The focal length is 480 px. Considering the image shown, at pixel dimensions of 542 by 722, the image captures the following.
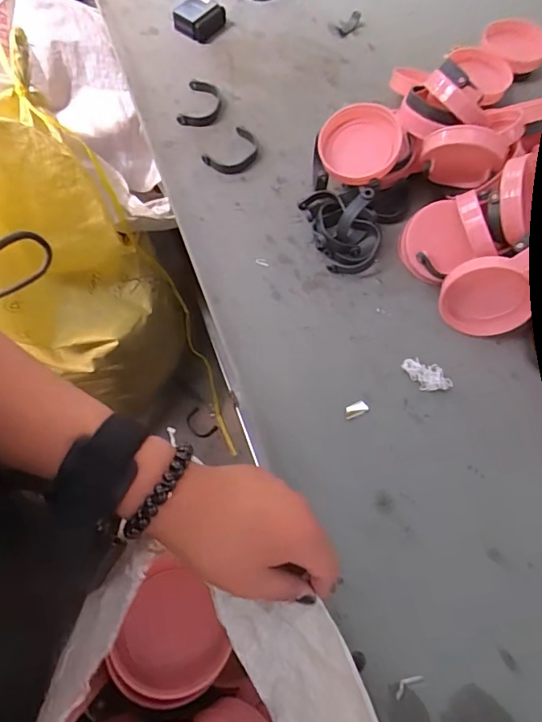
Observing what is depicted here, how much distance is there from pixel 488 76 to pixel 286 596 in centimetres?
72.3

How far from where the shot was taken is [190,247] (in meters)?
0.604

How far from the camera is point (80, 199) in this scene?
78.8 centimetres

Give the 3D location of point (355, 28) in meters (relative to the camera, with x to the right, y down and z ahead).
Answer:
(0.128, -0.507, 0.733)

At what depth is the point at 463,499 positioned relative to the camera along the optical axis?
1.602 ft

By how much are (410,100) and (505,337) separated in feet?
1.006

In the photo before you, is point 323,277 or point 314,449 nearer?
point 314,449

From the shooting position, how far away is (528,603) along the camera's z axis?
0.451 m

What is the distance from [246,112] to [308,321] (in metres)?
0.350

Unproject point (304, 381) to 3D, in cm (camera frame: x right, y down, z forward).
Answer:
(3.7, 2.3, 53.6)

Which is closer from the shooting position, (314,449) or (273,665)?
(273,665)

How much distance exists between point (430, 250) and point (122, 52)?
0.567 meters

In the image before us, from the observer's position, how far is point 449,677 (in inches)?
16.87

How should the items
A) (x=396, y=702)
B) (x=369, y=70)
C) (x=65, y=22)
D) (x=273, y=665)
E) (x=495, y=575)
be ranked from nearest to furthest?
(x=273, y=665) → (x=396, y=702) → (x=495, y=575) → (x=369, y=70) → (x=65, y=22)

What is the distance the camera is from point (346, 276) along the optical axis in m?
0.586

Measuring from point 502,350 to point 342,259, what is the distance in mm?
213

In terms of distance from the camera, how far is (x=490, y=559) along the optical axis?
469mm

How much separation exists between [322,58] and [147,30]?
0.281m

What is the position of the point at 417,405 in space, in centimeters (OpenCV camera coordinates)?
(16.1, 4.9, 52.7)

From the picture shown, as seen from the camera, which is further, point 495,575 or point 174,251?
point 174,251

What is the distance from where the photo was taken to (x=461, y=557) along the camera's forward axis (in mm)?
470

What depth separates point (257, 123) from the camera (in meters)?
0.684

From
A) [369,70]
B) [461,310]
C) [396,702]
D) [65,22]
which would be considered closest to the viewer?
[396,702]
